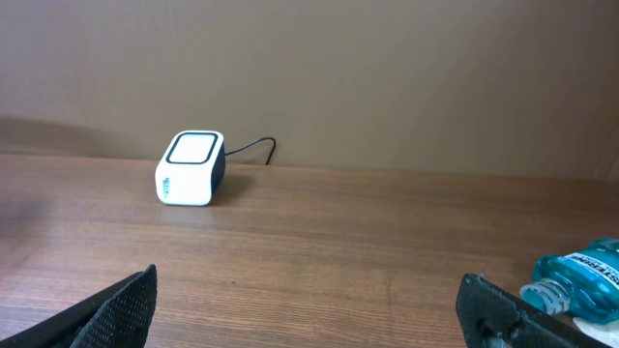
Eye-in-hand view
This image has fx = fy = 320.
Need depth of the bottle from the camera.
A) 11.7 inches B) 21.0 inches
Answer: A
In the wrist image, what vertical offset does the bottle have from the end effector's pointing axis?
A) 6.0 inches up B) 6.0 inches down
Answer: B
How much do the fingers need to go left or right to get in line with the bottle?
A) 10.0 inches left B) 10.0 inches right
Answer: B
